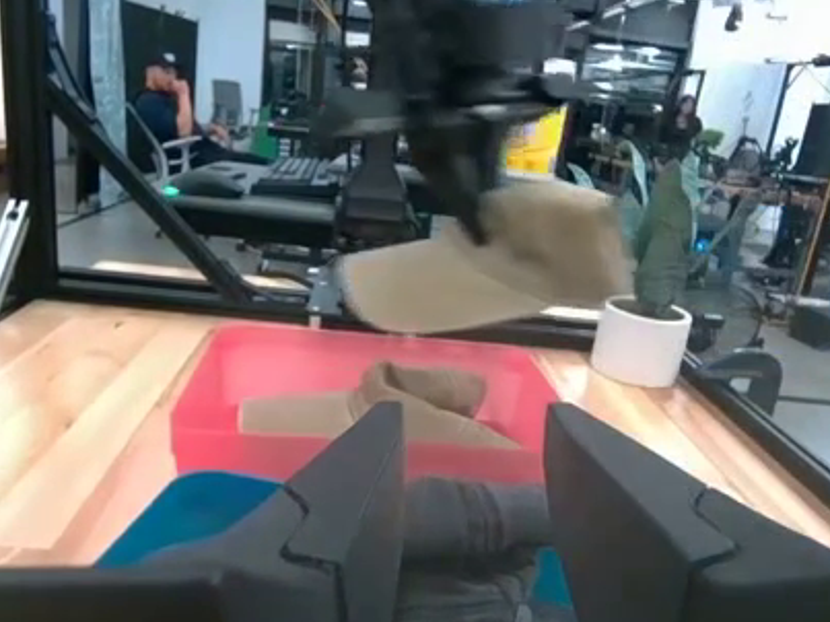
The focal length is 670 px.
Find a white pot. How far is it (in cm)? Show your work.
Location: (637, 355)
Opposite edges: (596, 333), (682, 352)
Size in pixels = √((682 − 596)² + (352 − 333)²) = 88 px
True size ≈ 9.1 cm
Depth = focal length × true size ÷ size in pixels = 670 × 9.1 ÷ 88 = 69.3 cm
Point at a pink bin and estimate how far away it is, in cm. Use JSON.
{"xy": [266, 361], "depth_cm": 54.6}
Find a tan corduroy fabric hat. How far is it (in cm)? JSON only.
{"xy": [316, 419], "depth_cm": 45.0}
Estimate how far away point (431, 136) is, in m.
0.391
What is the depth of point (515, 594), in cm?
23.4
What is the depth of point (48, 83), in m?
0.667
